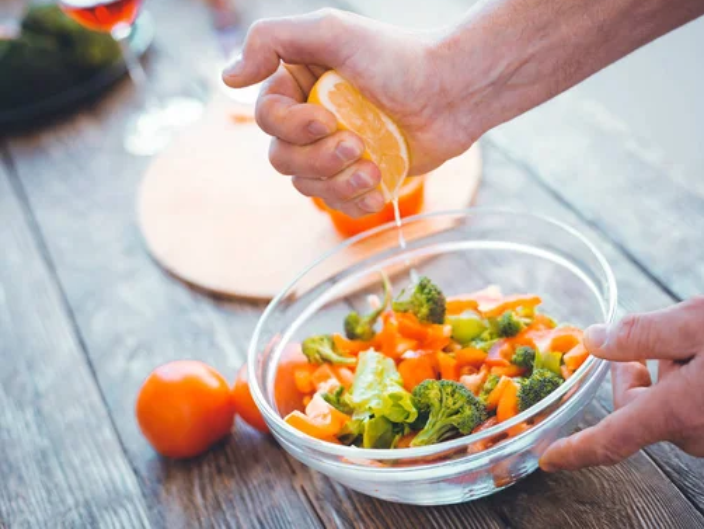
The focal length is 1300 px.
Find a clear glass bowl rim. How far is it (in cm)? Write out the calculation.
Position in the image: (452, 444)
Edge pixels: (258, 407), (614, 278)
Apparent size = sqrt((614 - 258)^2 + (407 - 278)^2) = 379 px
Physical size: about 20.9 cm
Depth = focal length * physical size / apparent size = 1300 * 20.9 / 379 = 71.7 cm
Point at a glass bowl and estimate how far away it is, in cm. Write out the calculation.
Position in the image: (453, 271)
Edge pixels: (271, 428), (605, 260)
Apparent size = sqrt((605 - 271)^2 + (428 - 260)^2) = 374 px
Physical size: about 24.1 cm
Depth = focal length * physical size / apparent size = 1300 * 24.1 / 374 = 83.8 cm
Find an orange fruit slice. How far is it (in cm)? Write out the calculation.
Position in the image: (366, 128)
Edge pixels: (323, 75), (404, 178)
Apparent size = sqrt((404 - 323)^2 + (178 - 75)^2) = 131 px
Physical size: about 8.4 cm
Depth = focal length * physical size / apparent size = 1300 * 8.4 / 131 = 83.4 cm
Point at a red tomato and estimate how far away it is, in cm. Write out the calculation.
Position in the image: (184, 409)
Edge pixels: (149, 441), (222, 376)
Apparent size = sqrt((222 - 149)^2 + (441 - 376)^2) = 98 px
Physical size: about 6.0 cm
Depth = focal length * physical size / apparent size = 1300 * 6.0 / 98 = 79.6 cm
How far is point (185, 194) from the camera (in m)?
1.083
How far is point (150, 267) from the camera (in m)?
1.004
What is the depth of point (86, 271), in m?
1.009
